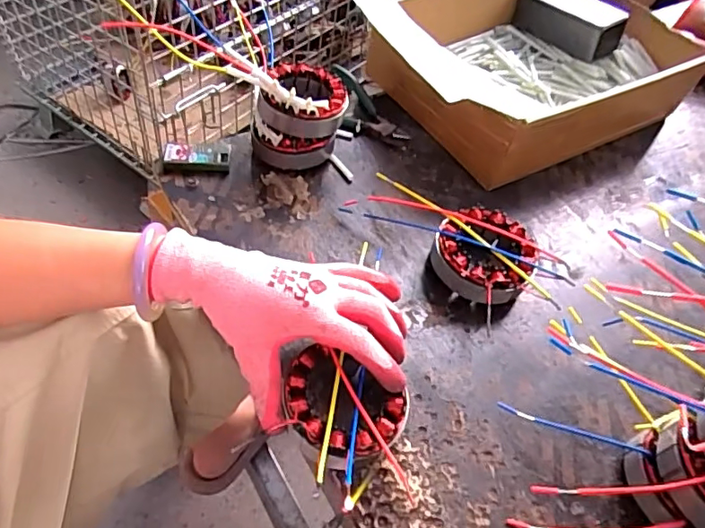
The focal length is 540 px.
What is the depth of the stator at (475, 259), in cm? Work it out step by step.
Edges: (436, 232), (525, 282)
True span ≈ 9.2 cm
Span in the image = √((525 - 436)² + (282 - 232)²) = 102 px
Depth = focal length × true span / span in the image = 540 × 9.2 / 102 = 48.7 cm
